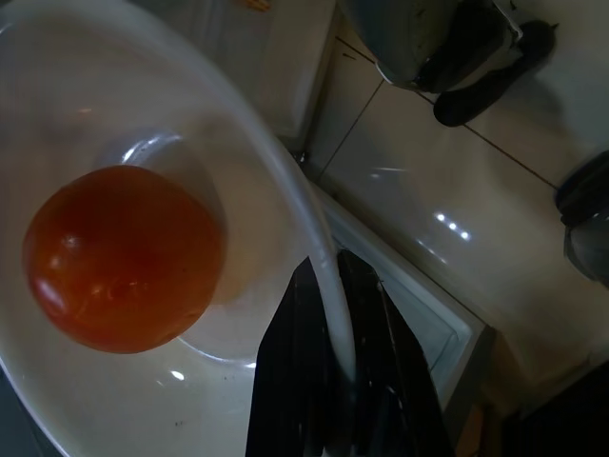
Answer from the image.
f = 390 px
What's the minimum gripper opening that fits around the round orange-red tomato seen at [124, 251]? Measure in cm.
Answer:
5.5 cm
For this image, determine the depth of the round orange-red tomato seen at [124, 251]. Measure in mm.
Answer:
106 mm
